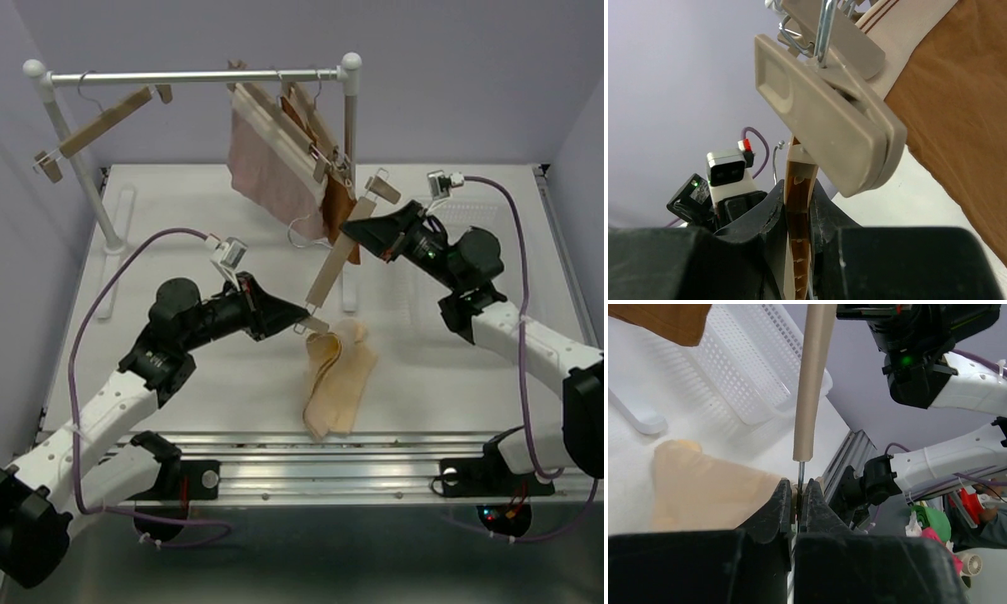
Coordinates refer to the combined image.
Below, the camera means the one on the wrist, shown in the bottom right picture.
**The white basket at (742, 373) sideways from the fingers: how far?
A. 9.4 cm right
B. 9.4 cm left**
B

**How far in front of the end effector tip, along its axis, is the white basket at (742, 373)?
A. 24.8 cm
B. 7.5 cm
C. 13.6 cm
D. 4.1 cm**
A

